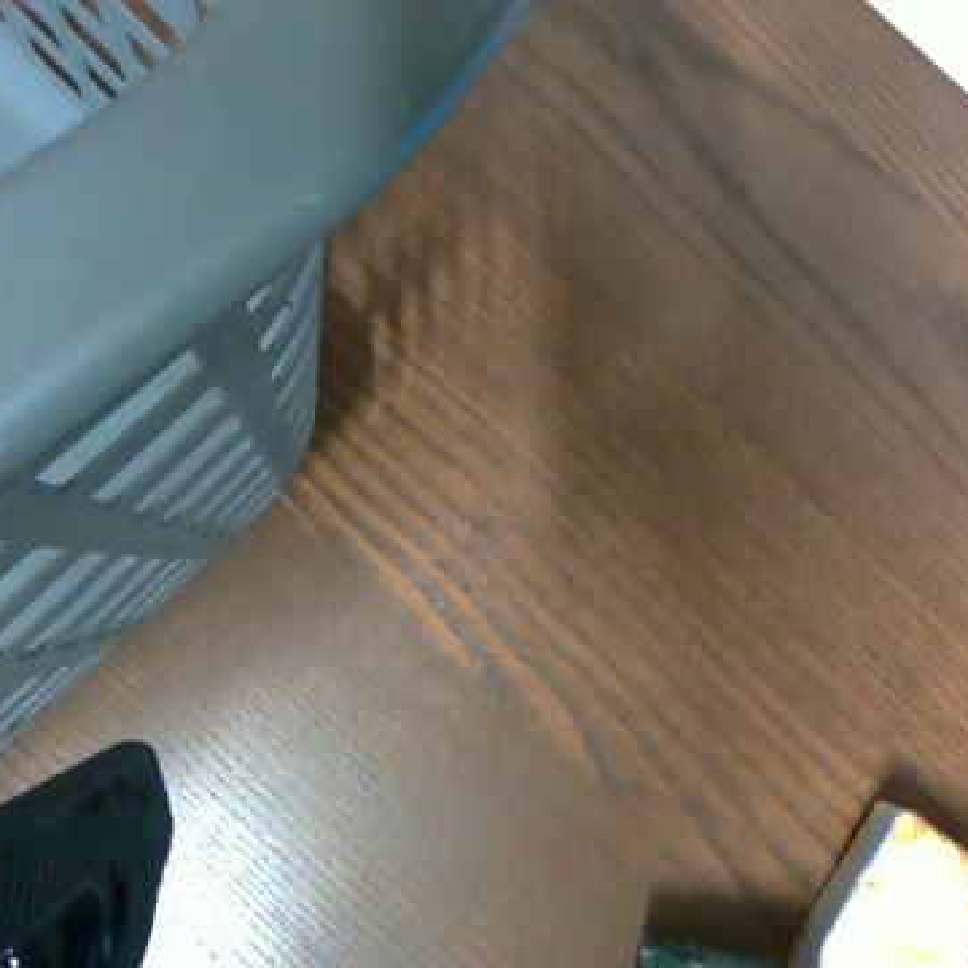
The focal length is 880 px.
From the wrist camera view, is the grey basket seen at column 14, row 377 on the gripper's left side? Answer yes or no. Yes
To center the gripper's aim on the grey basket seen at column 14, row 377, which vertical direction in the camera picture? Up
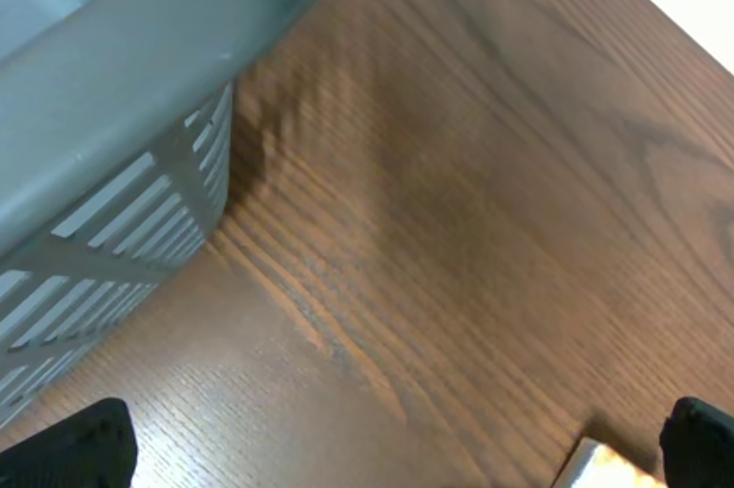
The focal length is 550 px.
From the wrist camera view, is the grey basket seen at column 38, row 182 on the gripper's left side? Answer yes or no. Yes
To center the gripper's aim on the grey basket seen at column 38, row 182, which vertical direction in the camera picture? Up
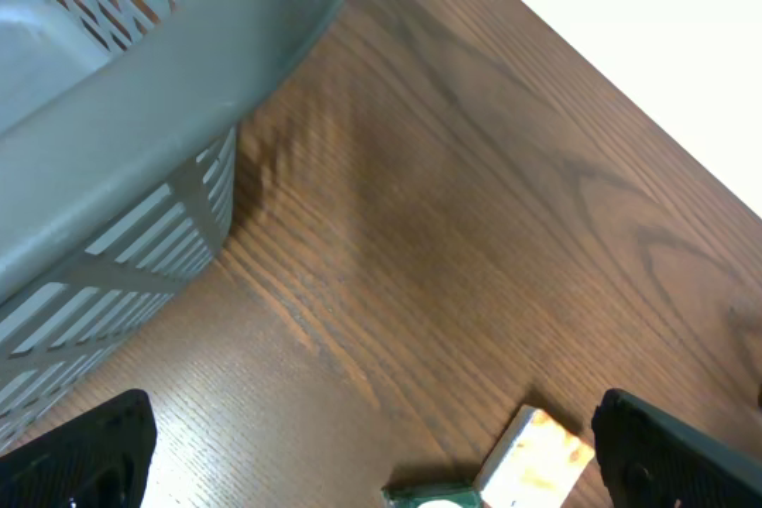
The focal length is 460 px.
From the wrist camera view, is the grey basket seen at column 74, row 191 on the gripper's left side? Answer yes or no. Yes
To center the gripper's aim on the grey basket seen at column 74, row 191, which vertical direction in the camera picture? Up
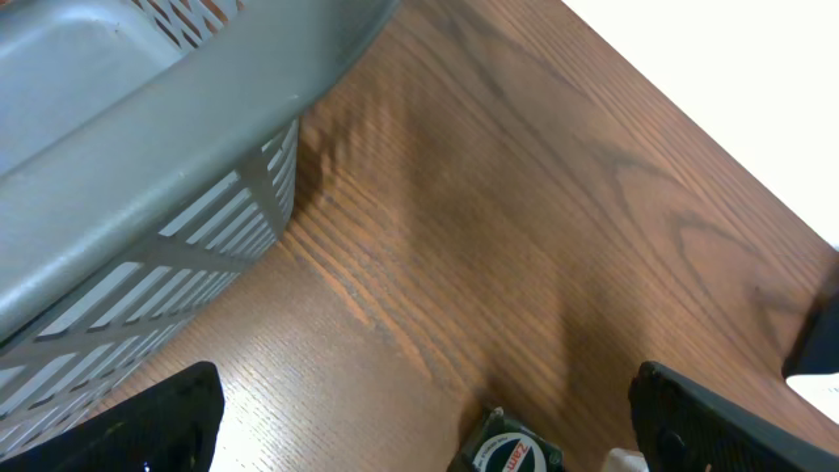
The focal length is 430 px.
From the wrist camera view, is the grey basket seen at column 147, row 177 on the gripper's left side? Answer yes or no. Yes
To center the gripper's aim on the grey basket seen at column 147, row 177, which vertical direction in the camera picture? Up
